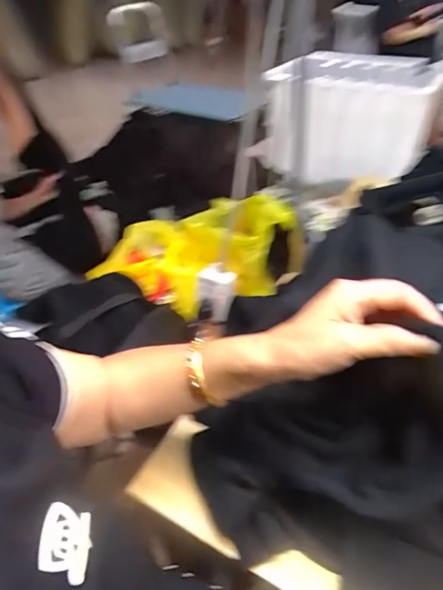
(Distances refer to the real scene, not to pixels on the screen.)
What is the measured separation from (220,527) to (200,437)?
10.6 centimetres

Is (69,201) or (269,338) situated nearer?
(269,338)

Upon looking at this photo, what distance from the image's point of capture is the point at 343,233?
2.131 feet

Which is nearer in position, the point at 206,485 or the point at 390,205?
the point at 206,485

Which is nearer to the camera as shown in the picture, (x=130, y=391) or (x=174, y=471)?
(x=130, y=391)

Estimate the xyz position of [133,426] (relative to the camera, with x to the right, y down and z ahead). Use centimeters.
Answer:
(-8.7, 13.1, 40.5)

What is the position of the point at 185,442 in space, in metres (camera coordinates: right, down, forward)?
(-0.046, 0.189, 0.520)

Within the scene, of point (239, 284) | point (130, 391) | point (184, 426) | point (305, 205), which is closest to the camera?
point (130, 391)

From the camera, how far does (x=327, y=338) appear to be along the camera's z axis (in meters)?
0.30

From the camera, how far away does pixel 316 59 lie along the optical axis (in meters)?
2.48

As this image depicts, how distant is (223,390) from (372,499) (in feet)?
0.57

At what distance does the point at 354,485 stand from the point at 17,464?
0.29 m

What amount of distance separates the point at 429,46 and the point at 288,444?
255.2 centimetres

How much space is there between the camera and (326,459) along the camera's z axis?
0.39m

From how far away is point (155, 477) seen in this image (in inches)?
18.94

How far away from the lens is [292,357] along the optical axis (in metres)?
0.31

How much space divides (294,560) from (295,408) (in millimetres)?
162

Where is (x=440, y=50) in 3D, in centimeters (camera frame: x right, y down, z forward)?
(115.1, -128.6, 213.0)

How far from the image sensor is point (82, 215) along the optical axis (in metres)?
1.63

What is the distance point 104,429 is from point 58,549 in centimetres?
17.9

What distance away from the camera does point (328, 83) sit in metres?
2.17

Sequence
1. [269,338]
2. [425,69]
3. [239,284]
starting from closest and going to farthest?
[269,338]
[239,284]
[425,69]

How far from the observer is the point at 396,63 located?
7.603 feet
